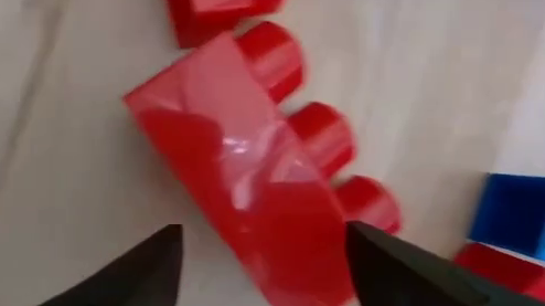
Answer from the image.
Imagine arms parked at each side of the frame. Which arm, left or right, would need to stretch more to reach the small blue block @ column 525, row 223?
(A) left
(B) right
(A)
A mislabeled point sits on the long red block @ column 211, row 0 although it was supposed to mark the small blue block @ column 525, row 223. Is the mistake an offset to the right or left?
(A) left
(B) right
(A)
